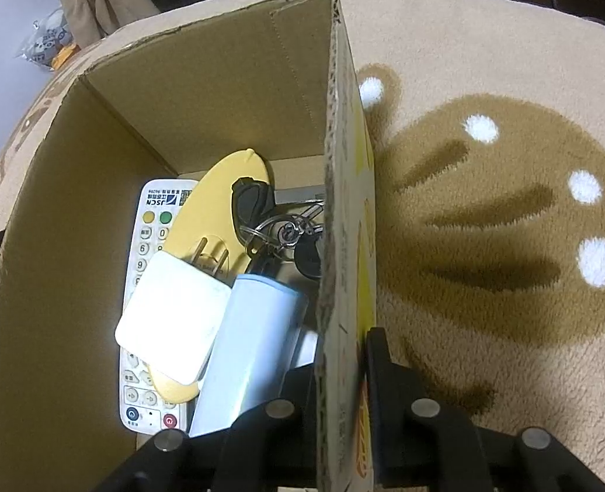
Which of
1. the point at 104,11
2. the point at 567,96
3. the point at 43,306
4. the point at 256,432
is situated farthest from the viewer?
the point at 104,11

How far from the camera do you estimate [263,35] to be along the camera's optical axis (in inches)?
5.38

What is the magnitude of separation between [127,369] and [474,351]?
0.183m

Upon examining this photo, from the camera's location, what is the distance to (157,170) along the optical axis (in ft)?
0.732

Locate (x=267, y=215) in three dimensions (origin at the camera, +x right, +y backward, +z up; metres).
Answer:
(-0.018, -0.187, 0.016)

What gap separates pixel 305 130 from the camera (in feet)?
0.635

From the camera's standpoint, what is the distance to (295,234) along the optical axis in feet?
0.595

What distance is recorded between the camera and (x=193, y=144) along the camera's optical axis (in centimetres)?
21.0

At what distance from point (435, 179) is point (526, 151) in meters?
0.061

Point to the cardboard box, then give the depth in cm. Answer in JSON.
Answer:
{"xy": [58, 221], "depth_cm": 14.9}

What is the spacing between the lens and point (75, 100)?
154mm

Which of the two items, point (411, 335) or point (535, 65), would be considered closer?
point (411, 335)

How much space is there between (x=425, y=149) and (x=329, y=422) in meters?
0.174

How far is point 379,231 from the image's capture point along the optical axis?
184mm

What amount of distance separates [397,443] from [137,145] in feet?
0.695

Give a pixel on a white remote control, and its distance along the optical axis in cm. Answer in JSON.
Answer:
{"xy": [142, 249], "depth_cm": 19.8}

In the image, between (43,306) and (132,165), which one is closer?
(43,306)

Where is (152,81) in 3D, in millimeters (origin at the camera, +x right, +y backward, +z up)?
(-80, -162, 84)

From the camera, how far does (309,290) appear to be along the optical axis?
0.180 m
